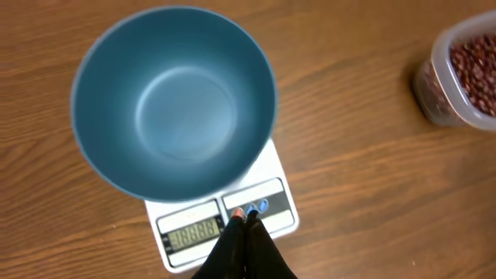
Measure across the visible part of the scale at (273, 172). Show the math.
Actual span ≈ 15.2 cm
Opposite edges: (153, 232), (287, 183)
Span in pixels = √((287 − 153)² + (232 − 183)²) = 143 px
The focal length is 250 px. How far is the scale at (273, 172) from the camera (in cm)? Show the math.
Distance = focal length × actual span ÷ span in pixels = 250 × 15.2 ÷ 143 = 26.6 cm
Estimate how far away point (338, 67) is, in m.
0.326
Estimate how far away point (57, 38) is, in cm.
31.9
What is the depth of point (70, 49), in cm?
31.7
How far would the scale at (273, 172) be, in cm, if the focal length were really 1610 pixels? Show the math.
Distance = focal length × actual span ÷ span in pixels = 1610 × 15.2 ÷ 143 = 171.1 cm
